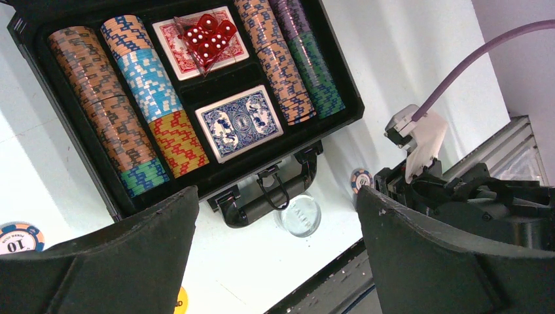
Input: How far from the camera would you say the spot at 273,109 is in centimeters?
Output: 35.1 cm.
Input: am i right that the spot at 261,144 is further from camera than the spot at 145,286
Reply YES or NO.
Output: YES.
Input: For the spot at 497,114 and the spot at 338,112, which is farther from the camera?
Output: The spot at 497,114.
Input: How far is the spot at 273,109 away from the spot at 497,114 in centimeters?
Output: 54.1 cm.
Input: Distance from the spot at 407,137 to the spot at 49,23 in centimeters?
Output: 35.1 cm.
Input: camera to the spot at 407,137 distance pls
Measure in centimeters.
Output: 29.4 cm.
Input: From this vantage point, how far off is the spot at 49,23 in centimeters?
Output: 24.2 cm.
